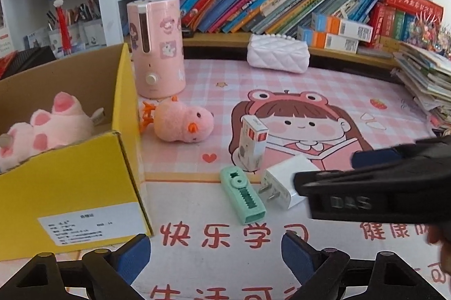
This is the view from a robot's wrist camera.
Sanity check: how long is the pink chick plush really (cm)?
7.3
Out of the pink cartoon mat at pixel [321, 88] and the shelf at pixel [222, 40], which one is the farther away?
shelf
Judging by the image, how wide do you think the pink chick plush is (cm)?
4.6
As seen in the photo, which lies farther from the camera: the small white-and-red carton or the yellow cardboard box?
small white-and-red carton
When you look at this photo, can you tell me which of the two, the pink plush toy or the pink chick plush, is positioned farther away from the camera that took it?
pink chick plush
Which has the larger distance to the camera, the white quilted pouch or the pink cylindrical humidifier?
white quilted pouch
